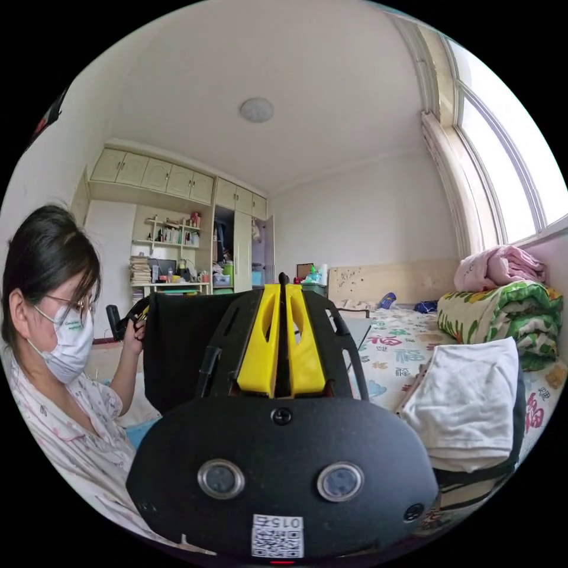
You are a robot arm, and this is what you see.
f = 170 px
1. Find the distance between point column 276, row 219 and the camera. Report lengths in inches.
Maybe 165.4in.
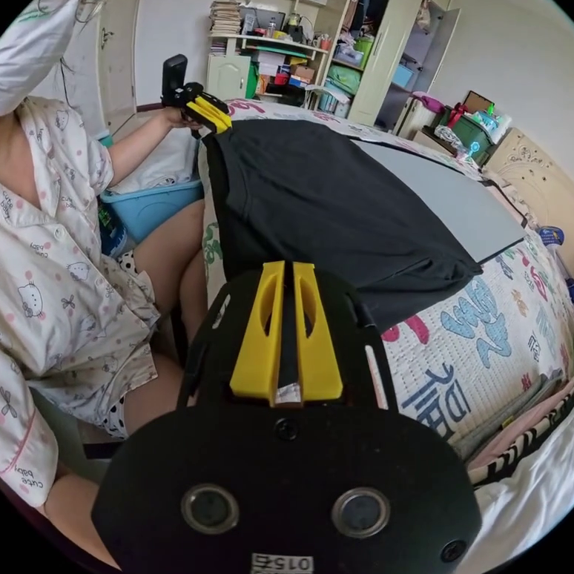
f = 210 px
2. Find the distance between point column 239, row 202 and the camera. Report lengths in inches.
Maybe 11.4in.
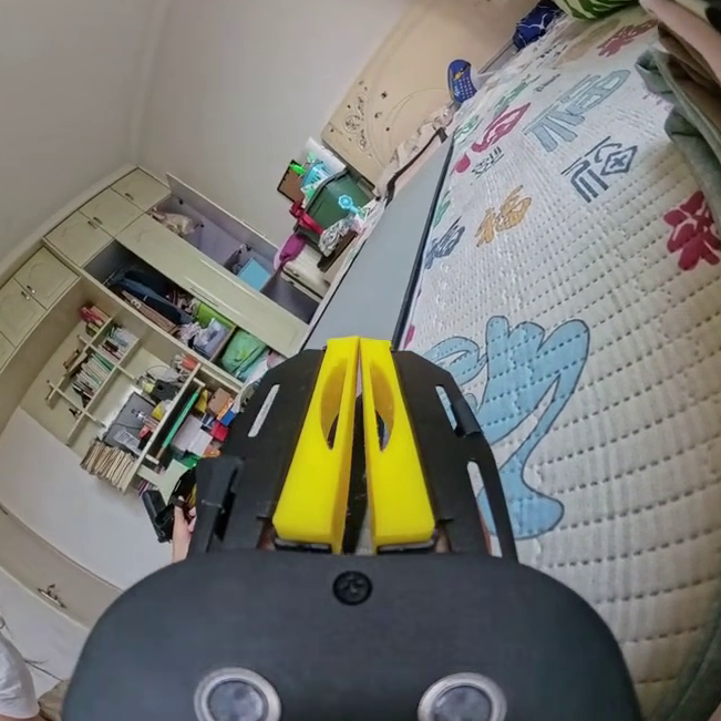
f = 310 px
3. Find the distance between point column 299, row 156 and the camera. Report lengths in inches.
Maybe 104.2in.
